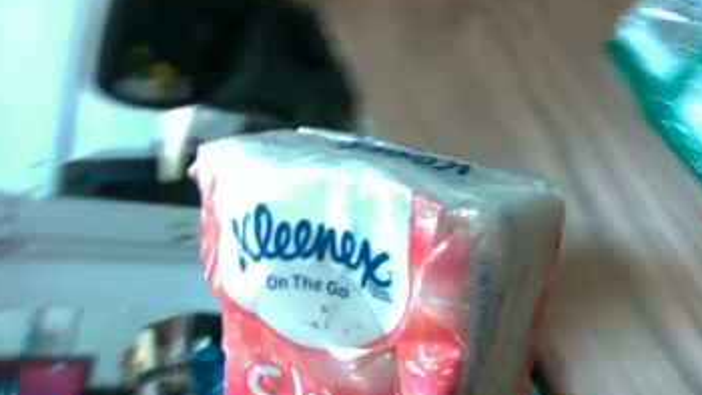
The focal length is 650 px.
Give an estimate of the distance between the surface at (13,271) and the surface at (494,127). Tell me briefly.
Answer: ~34.9 centimeters
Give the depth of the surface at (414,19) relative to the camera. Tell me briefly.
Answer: Somewhere near 67.7 centimeters.
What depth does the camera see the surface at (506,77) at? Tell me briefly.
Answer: It's roughly 51.9 centimeters from the lens.
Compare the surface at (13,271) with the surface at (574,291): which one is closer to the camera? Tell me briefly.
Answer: The surface at (13,271), it seems.
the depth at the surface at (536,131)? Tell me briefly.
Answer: Roughly 47.6 centimeters from the viewpoint.
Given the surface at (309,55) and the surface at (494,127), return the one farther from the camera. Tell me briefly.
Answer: The surface at (309,55), it's more distant.
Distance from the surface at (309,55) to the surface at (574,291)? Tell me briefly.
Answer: ~135.0 centimeters
